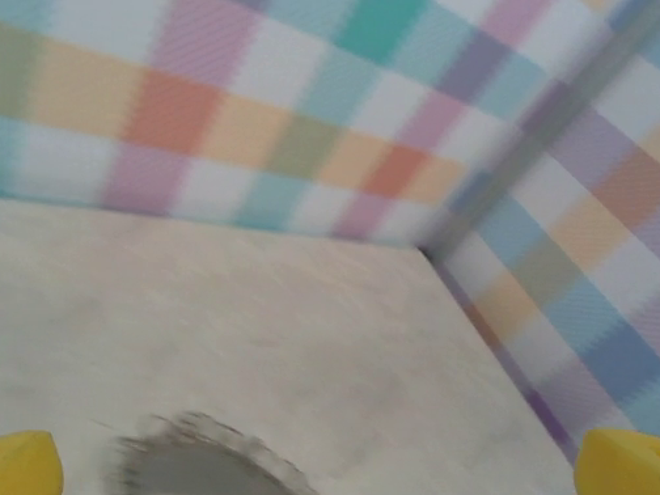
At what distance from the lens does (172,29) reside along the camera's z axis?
475 millimetres

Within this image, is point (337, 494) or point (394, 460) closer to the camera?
point (337, 494)

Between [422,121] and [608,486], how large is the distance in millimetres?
669

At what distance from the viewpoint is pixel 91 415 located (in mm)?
389

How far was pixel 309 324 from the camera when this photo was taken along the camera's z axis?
0.611 meters

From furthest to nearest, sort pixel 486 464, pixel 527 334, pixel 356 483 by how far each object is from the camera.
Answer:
pixel 527 334, pixel 486 464, pixel 356 483

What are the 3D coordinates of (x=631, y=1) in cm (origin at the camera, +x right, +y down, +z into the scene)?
(41.3, -33.6, 72.2)

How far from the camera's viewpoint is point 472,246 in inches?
36.52

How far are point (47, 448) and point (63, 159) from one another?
1.637 feet

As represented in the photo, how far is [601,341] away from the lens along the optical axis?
75.4 cm

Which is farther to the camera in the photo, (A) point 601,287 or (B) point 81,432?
(A) point 601,287

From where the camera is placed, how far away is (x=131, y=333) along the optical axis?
1.524ft

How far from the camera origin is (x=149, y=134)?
1.778 ft

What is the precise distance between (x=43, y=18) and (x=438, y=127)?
50.4 centimetres

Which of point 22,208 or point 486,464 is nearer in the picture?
point 22,208

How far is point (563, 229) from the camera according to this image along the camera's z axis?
811mm

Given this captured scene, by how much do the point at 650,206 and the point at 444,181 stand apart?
289 millimetres

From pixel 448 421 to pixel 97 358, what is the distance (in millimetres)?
410

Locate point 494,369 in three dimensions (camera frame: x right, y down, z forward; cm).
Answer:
(24.4, 18.2, 76.4)

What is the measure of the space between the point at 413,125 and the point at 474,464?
0.438 metres

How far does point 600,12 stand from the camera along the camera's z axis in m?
0.710

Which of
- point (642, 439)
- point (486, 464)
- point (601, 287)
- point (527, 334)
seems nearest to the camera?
point (642, 439)

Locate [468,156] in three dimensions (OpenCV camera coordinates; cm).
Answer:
(21.7, -14.3, 82.1)
